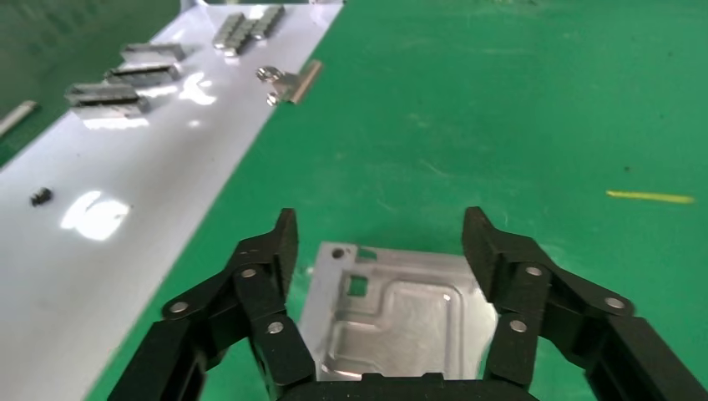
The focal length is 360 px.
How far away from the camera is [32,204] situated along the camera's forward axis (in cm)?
50.5

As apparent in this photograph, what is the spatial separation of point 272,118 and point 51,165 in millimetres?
434

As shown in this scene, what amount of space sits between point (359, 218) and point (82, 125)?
0.59 meters

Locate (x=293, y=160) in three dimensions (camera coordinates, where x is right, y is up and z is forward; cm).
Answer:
(-5.5, 3.9, 32.4)

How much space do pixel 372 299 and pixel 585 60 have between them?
1.095ft

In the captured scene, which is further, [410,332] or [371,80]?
[371,80]

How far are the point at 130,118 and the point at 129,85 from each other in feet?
0.22

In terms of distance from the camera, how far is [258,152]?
0.34 m

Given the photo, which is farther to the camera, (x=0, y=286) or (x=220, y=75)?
(x=220, y=75)

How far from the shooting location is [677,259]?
0.23 meters

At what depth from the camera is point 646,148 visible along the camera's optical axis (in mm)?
288

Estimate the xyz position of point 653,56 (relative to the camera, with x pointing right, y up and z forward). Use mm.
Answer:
(296, 148, 358)

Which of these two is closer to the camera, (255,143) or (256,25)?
(255,143)

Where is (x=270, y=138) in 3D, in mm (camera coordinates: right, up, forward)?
(-81, 64, 348)

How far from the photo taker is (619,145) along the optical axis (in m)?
0.29

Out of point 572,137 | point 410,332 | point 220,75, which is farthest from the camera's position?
point 220,75

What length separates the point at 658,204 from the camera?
0.842 feet

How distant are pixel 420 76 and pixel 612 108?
17.8 cm

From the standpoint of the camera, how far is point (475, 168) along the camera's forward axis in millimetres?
294

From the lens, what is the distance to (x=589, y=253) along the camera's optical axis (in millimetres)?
239

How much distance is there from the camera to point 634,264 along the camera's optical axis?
231 millimetres

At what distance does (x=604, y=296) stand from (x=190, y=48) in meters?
0.82

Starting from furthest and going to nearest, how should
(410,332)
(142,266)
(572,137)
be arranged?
(142,266) > (572,137) > (410,332)
